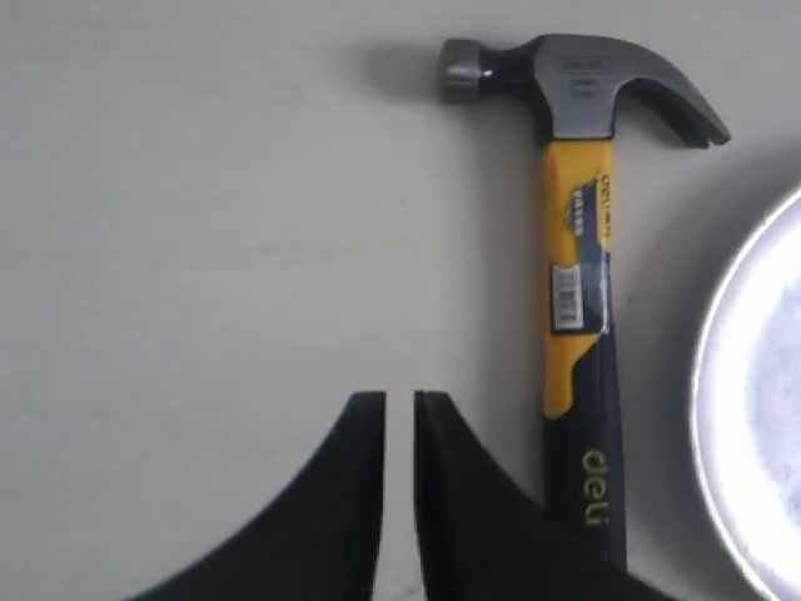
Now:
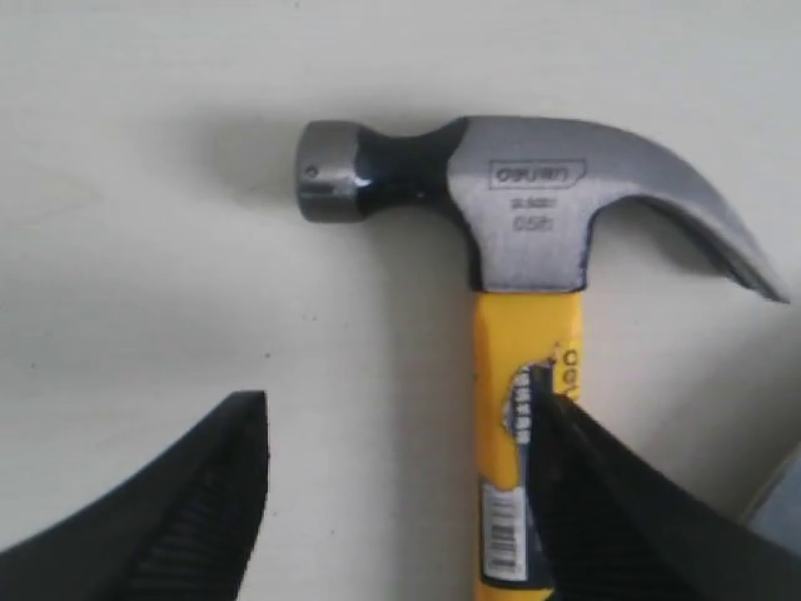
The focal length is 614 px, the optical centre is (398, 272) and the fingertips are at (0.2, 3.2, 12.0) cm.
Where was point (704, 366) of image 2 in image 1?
[681, 203]
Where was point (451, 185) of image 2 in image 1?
[535, 72]
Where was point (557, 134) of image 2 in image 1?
[595, 43]
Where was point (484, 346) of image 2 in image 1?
[554, 173]
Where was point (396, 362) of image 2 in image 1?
[486, 206]
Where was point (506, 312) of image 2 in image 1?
[567, 151]
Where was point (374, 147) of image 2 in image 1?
[486, 54]
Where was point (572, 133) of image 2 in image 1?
[604, 43]
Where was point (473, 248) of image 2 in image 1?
[542, 117]
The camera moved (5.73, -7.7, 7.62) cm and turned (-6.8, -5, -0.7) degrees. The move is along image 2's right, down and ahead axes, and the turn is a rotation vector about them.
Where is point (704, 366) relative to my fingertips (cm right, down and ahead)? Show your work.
Same point in image 1: (681, 203)
Lens distortion: small
Without the rotation = (681, 203) rotated by (6.8, 5, 0.7) degrees = (757, 127)
Parallax in y = 127 − 366 = -239 px
Pixels from centre = 127 − 272 = -145 px
Depth = (focal length × move down − pixels from centre × move ahead) / parallax = (614 × (-7.7) − (-145) × 7.62) / (-239) = (-4727.8 − (-1104.9)) / (-239) = -3622.9 / (-239) = 15.2 cm
Right of the camera = (x − centre x) × depth / focal length = (704 − 398) × 15.2 / 614 = 7.6 cm
Down from the camera = (y − centre y) × depth / focal length = (366 − 272) × 15.2 / 614 = 2.3 cm
Offset = (right, down, depth) − fingertips = (7.6, 2.3, 15.2) − (0.2, 3.2, 12.0) = (7.4, -0.9, 3.2) cm
Is that point where the fingertips would close? no
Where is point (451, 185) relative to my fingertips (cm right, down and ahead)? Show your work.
Same point in image 1: (535, 72)
Lens distortion: small
Without the rotation = (535, 72) rotated by (6.8, 5, 0.7) degrees = (604, -16)
Parallax in y = -16 − 185 = -201 px
Pixels from centre = -16 − 272 = -288 px
Depth = (focal length × move down − pixels from centre × move ahead) / parallax = (614 × (-7.7) − (-288) × 7.62) / (-201) = (-4727.8 − (-2194.56)) / (-201) = -2533.24 / (-201) = 12.6 cm
Right of the camera = (x − centre x) × depth / focal length = (451 − 398) × 12.6 / 614 = 1.1 cm
Down from the camera = (y − centre y) × depth / focal length = (185 − 272) × 12.6 / 614 = -1.8 cm
Offset = (right, down, depth) − fingertips = (1.1, -1.8, 12.6) − (0.2, 3.2, 12.0) = (0.9, -5.0, 0.6) cm
Is that point where the fingertips would close? no
